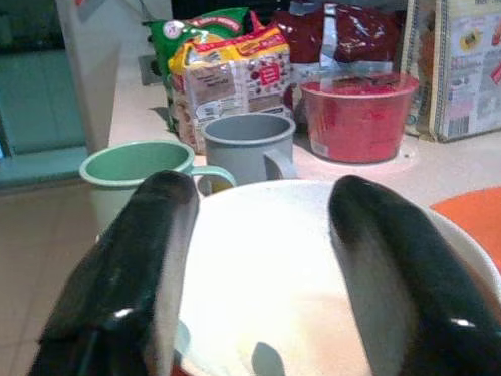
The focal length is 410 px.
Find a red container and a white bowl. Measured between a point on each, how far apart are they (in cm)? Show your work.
Red container: pixel (356, 121), depth ~ 43.2 cm
White bowl: pixel (264, 280), depth ~ 25.0 cm
Offset across the image ~ 16.1 cm
Depth offset = 43.2 - 25.0 = 18.2 cm
Distance = sqrt(offset across the image**2 + depth offset**2) = sqrt(16.1**2 + 18.2**2) = 24.3 cm
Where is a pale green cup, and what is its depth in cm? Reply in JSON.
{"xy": [115, 170], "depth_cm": 33.2}
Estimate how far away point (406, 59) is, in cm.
50.1
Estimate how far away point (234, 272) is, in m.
0.25
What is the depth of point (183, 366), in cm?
13.8
